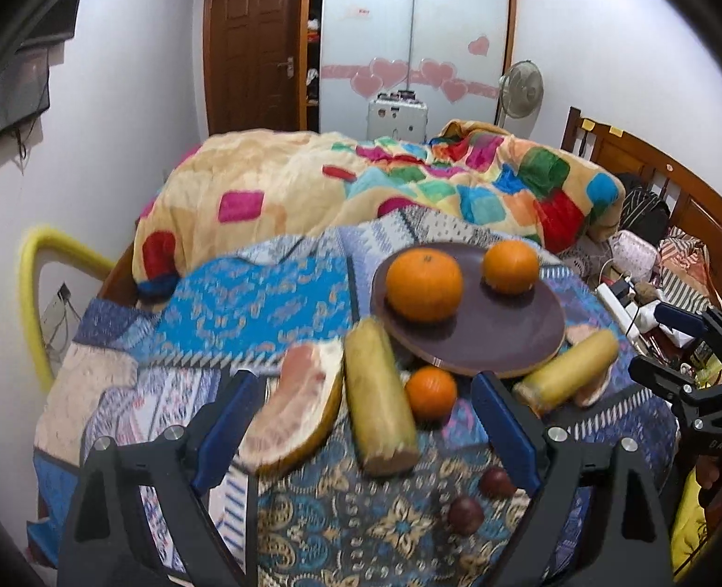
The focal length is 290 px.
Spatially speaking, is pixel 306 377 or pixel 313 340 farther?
pixel 313 340

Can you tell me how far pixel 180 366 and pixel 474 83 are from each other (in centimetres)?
235.8

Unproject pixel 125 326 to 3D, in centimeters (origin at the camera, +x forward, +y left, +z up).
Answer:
(37.6, 41.3, -5.6)

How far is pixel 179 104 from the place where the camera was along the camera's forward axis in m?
1.55

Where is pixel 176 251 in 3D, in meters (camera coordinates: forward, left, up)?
(0.509, 0.386, 0.087)

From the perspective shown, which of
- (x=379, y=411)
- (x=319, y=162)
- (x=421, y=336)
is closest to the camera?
(x=379, y=411)

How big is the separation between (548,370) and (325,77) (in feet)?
6.81

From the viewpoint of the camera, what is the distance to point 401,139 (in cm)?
154.5

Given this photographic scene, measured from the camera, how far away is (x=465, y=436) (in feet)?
0.56

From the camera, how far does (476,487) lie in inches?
5.61

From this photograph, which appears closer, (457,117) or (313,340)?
(313,340)

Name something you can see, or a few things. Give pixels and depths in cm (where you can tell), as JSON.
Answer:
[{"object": "dark brown plate", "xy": [500, 328], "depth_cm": 24.4}, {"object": "colourful blanket", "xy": [365, 190], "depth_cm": 49.8}, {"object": "yellow tube", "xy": [29, 295]}, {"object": "pomelo slice", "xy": [295, 415], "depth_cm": 16.7}, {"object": "wooden headboard", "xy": [668, 181]}]

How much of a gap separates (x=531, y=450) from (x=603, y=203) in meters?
0.73

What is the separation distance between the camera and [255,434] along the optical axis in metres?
0.16

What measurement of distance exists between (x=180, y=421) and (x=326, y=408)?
4.62 inches

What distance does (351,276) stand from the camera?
0.30m

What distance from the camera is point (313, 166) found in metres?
0.61

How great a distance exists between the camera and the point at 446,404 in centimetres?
17.2
